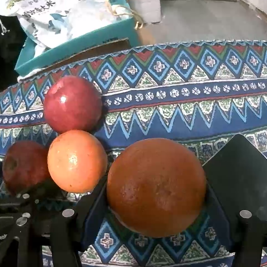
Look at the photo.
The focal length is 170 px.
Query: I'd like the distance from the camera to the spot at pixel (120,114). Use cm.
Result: Approximately 20.8 cm.
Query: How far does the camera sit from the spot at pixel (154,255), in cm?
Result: Maybe 13.3 cm.
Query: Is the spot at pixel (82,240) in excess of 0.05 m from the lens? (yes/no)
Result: Yes
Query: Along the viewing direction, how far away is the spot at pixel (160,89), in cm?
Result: I'd estimate 20.7 cm.
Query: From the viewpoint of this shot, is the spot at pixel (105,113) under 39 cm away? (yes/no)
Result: Yes
